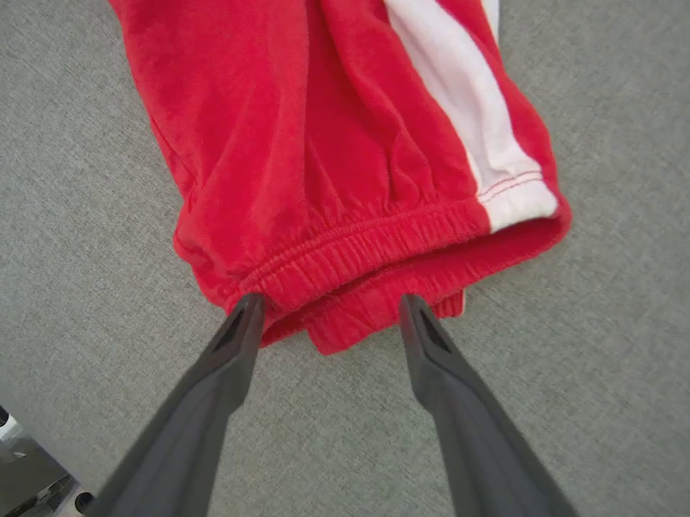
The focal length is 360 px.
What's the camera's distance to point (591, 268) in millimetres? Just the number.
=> 152
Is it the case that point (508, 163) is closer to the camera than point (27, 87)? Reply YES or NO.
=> YES.
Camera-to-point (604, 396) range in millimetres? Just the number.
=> 151
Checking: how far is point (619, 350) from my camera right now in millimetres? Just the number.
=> 151
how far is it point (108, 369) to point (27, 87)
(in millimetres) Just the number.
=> 141
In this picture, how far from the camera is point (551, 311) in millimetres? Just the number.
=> 151
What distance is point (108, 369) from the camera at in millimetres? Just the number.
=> 164
